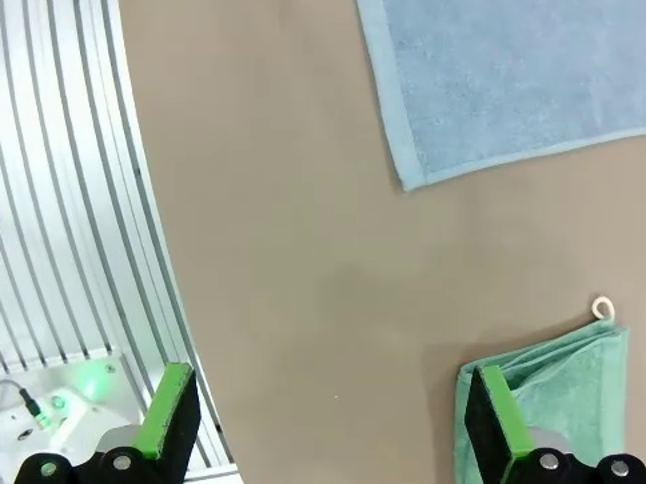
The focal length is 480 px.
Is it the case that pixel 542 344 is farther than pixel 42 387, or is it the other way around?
pixel 42 387

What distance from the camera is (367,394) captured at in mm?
383

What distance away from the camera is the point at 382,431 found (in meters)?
0.394

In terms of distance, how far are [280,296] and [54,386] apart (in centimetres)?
32.4

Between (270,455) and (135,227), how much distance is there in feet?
0.837

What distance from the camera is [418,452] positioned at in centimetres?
40.5

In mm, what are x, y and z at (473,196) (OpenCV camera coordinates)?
(114, -34, 354)

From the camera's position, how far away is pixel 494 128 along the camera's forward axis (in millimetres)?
343

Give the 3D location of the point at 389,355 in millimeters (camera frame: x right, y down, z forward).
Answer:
(53, 91, 376)

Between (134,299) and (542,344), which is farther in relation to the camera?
(134,299)

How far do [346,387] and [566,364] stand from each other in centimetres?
19.2

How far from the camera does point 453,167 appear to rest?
346 millimetres

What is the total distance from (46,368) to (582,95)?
609 millimetres

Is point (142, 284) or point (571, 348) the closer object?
point (571, 348)

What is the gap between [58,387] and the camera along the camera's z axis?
47.2cm

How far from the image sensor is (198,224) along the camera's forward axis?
1.090 ft

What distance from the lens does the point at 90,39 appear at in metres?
0.410

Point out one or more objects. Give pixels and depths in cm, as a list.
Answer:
- mint green towel [549, 406]: 37.0 cm
